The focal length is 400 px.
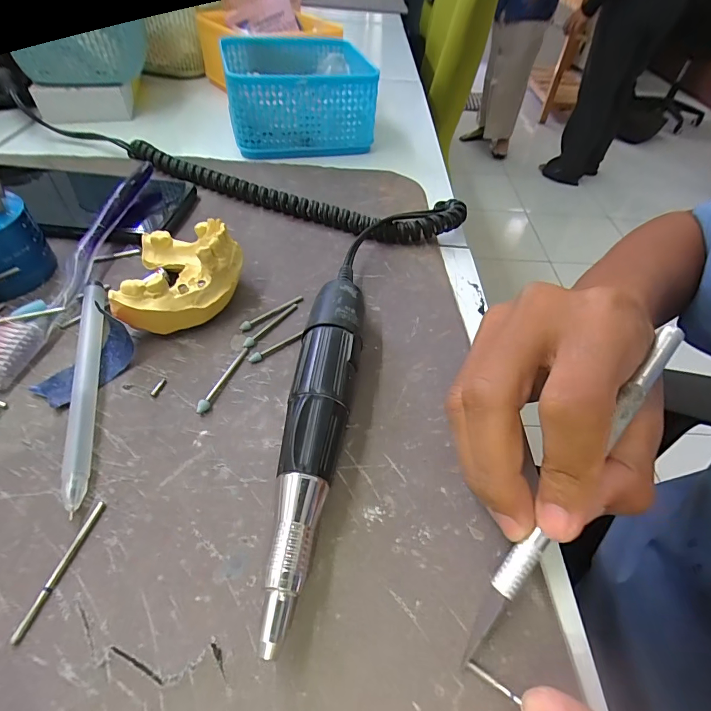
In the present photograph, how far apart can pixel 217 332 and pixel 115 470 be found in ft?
0.271

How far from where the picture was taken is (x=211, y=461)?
0.543 feet

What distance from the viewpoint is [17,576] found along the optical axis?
13.4cm

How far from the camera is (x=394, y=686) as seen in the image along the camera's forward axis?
121 millimetres

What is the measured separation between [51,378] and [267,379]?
3.88 inches

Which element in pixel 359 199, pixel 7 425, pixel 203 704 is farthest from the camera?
pixel 359 199

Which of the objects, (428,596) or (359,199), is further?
(359,199)

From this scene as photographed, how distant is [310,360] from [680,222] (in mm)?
321

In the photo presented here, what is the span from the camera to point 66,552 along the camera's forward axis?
0.140 metres

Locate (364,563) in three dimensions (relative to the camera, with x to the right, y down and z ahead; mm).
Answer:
(3, 74, 143)

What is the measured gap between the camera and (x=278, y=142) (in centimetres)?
35.6

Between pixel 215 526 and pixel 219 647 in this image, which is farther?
pixel 215 526

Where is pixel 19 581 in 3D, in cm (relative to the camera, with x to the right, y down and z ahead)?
(-11.1, 7.5, 13.3)

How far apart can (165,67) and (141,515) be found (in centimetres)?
55.0

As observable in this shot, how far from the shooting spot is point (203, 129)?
450 millimetres

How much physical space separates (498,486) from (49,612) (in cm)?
15.0

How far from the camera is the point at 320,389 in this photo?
16.1 centimetres

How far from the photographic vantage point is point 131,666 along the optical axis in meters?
0.119

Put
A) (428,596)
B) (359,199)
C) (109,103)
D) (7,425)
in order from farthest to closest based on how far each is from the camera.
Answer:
1. (109,103)
2. (359,199)
3. (7,425)
4. (428,596)

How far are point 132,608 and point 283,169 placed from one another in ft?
1.051

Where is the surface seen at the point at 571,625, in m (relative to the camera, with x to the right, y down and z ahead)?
(0.074, 0.092, 0.137)

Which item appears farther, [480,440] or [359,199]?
[359,199]

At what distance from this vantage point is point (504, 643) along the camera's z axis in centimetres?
13.0
